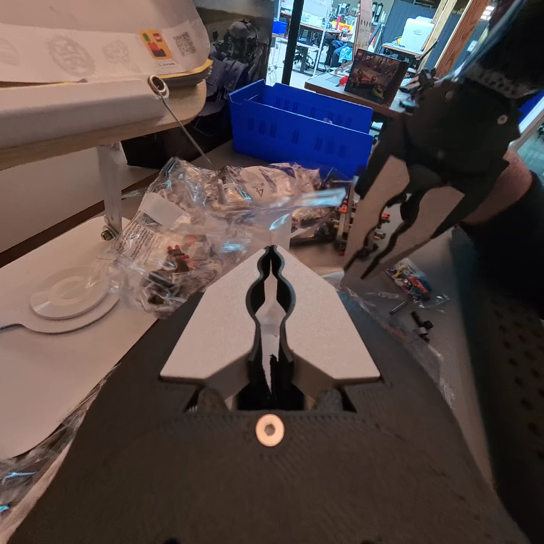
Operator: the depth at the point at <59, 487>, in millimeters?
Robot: around 45 millimeters
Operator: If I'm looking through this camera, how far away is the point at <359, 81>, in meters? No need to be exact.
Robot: around 1.35 meters
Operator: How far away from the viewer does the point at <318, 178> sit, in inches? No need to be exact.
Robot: around 16 inches
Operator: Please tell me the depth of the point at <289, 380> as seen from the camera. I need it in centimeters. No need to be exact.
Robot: around 20 centimeters
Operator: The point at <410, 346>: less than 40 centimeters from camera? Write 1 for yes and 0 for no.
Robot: 1
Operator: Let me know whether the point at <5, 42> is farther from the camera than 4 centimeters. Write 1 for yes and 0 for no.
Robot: 1
